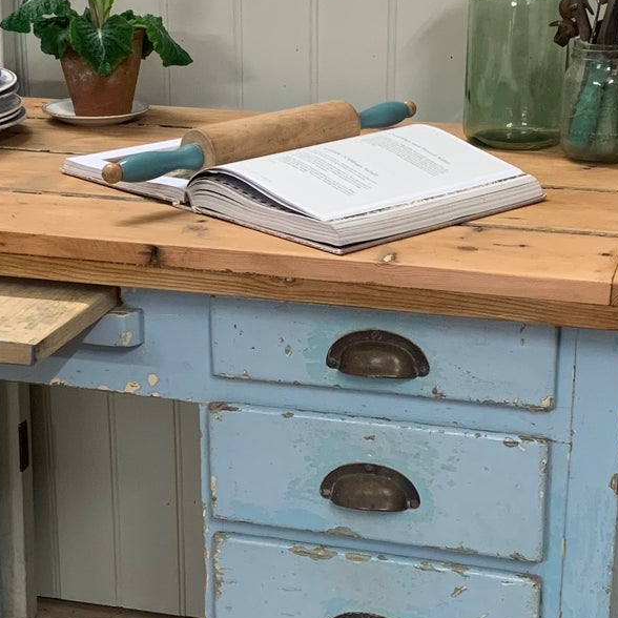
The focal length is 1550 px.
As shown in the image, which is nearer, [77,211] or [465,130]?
[77,211]

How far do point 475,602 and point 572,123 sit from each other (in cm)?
62

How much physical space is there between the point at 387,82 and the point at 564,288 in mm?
878

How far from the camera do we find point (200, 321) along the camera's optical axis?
1.68m

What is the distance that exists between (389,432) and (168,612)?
113cm

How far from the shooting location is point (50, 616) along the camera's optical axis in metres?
2.67

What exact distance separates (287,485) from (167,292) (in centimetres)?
25

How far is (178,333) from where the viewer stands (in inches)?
66.8

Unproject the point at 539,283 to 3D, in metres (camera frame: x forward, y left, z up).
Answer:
(1.50, -0.22, 0.02)

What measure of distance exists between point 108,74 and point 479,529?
864 mm

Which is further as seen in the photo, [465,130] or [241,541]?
[465,130]

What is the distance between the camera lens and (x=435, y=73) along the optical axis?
229 cm

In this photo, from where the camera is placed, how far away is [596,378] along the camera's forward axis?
5.12ft

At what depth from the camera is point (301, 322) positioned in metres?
1.64

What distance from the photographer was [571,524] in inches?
63.5

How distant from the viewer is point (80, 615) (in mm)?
2675

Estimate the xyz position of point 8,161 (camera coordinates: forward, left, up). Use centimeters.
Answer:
(200, 39, 19)

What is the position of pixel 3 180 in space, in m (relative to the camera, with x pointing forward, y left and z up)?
(1.90, 0.38, 0.16)

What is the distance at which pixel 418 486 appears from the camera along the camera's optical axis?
1.65 m

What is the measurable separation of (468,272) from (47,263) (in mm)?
466
